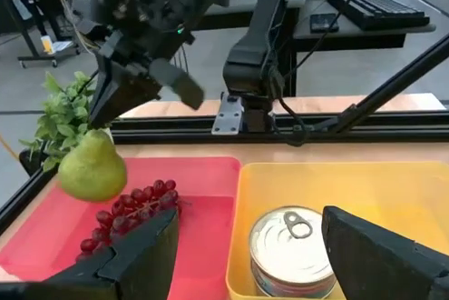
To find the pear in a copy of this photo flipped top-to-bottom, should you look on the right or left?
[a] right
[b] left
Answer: b
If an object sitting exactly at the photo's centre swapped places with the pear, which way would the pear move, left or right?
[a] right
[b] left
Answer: a
